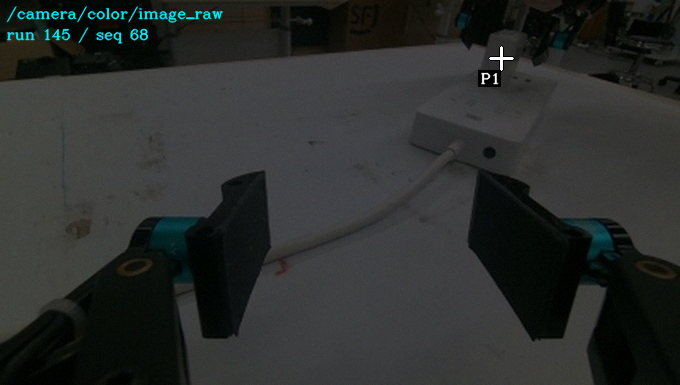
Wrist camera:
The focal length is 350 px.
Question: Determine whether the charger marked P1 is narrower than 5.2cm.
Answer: Yep

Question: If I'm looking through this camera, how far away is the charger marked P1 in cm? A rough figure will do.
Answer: 34cm

